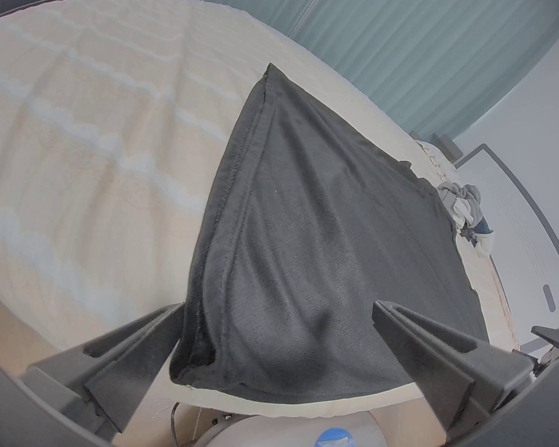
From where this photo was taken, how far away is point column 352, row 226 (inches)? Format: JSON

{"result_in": 7.9}

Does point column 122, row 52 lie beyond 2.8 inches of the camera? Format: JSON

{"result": true}

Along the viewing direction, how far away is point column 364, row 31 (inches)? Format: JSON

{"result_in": 37.6}

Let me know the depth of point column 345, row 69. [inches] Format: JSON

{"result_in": 46.6}

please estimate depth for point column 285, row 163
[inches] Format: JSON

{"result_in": 7.5}

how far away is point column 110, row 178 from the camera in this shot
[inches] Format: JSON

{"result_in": 3.8}

